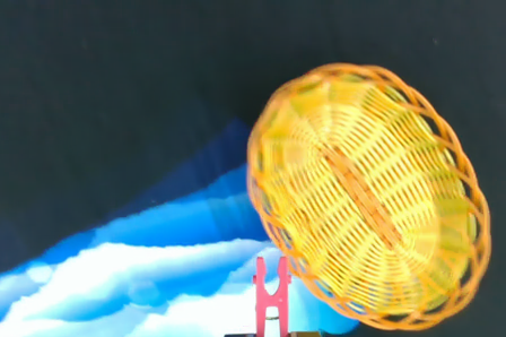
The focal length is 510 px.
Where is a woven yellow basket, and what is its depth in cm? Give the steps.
Location: (369, 204)
Endpoints: (303, 75), (436, 322)
Size in pixels = sqrt((436 - 303)^2 + (322 - 75)^2) = 281 px
Actual size ≈ 21.4 cm
Depth = focal length * actual size / size in pixels = 510 * 21.4 / 281 = 38.8 cm
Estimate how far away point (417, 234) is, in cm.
40.8
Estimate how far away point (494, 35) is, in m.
0.373
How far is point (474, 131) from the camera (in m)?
0.397
